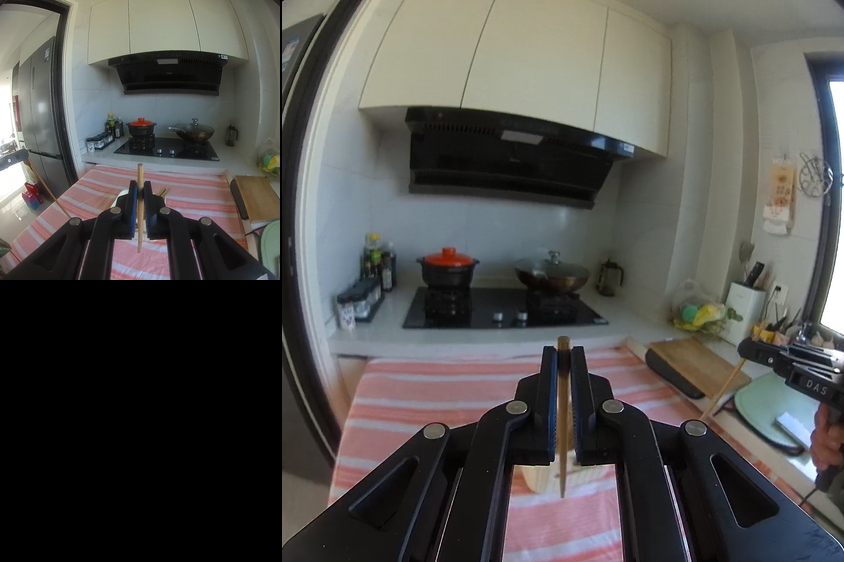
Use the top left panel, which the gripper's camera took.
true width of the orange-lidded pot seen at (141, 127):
14.6cm
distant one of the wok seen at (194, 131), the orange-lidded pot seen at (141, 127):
The orange-lidded pot
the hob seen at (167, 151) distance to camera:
95.5cm
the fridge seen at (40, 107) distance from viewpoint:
87.9cm
